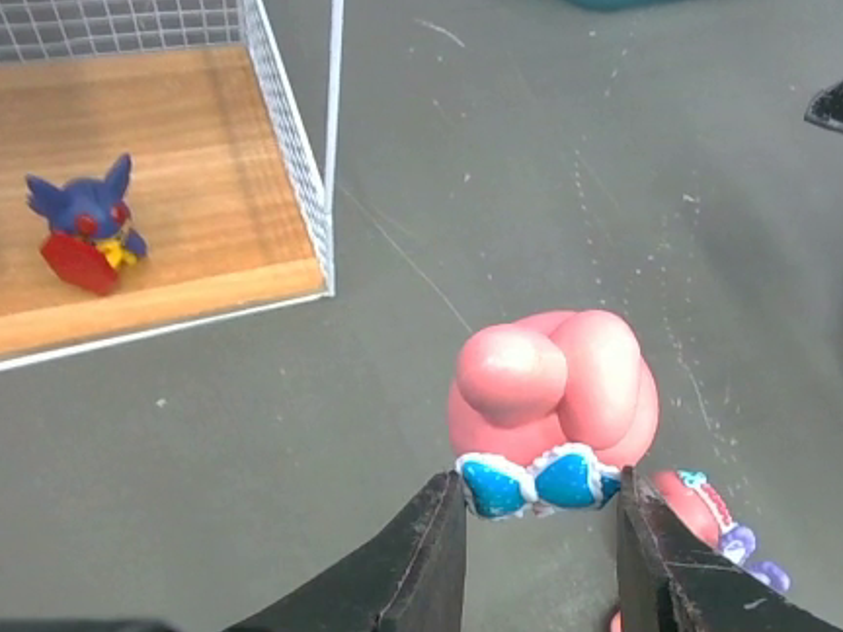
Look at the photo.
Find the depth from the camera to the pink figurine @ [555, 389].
Maybe 13.5 cm.
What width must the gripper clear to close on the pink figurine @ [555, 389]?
The pink figurine @ [555, 389]: about 4.1 cm.
